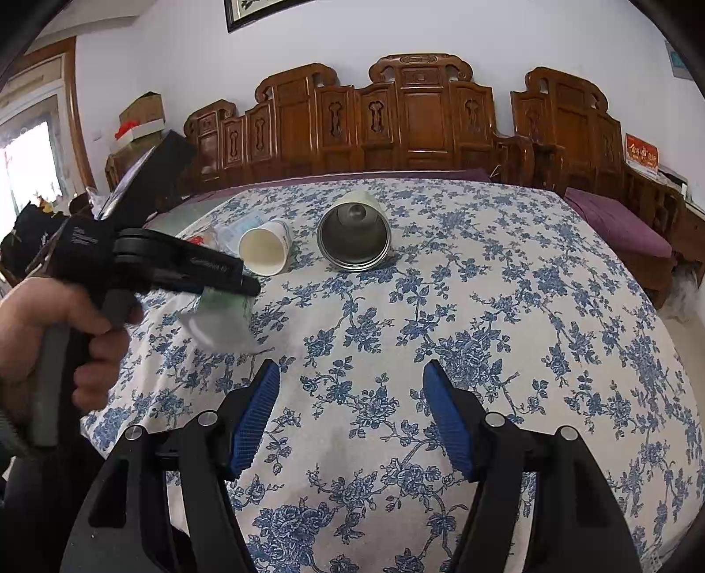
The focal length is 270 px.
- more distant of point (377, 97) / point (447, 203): point (377, 97)
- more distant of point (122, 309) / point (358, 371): point (358, 371)
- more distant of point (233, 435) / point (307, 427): point (307, 427)
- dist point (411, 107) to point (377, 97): 0.181 m
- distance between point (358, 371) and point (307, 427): 0.066 m
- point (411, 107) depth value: 1.115 m
